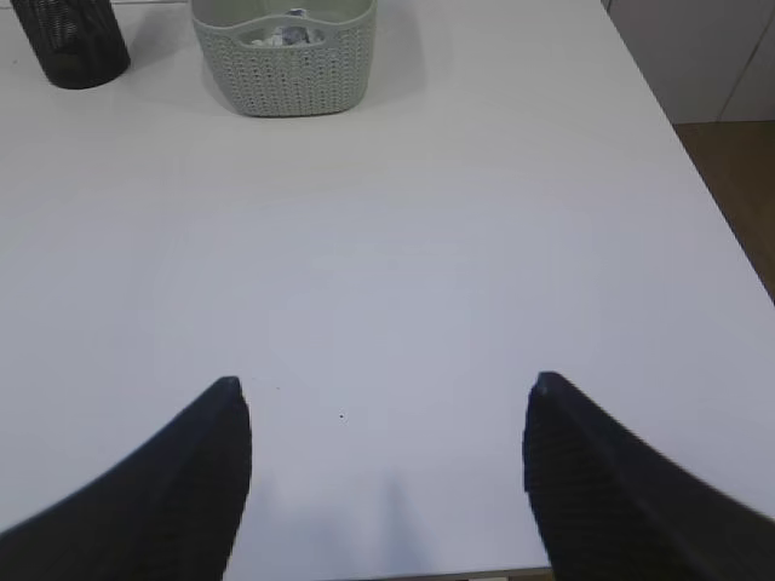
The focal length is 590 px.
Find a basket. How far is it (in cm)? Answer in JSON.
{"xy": [319, 78], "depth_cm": 49.9}
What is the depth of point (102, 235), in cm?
45.3
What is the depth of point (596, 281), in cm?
42.2
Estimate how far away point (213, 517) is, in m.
0.097
